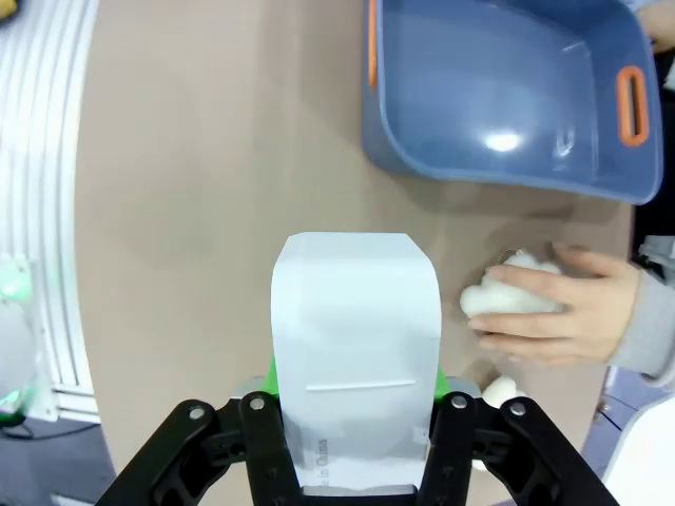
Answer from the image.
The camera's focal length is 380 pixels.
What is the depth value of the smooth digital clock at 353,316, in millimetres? I'd say 97 mm.
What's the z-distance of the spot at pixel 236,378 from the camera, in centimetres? The depth is 31.6 cm.
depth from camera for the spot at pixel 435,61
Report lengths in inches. I'd say 11.7 in.
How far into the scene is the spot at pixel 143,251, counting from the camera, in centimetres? The depth is 28.8 cm.
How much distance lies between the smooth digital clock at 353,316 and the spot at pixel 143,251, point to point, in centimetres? I'd say 25.3 cm.
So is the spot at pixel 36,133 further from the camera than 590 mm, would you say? no
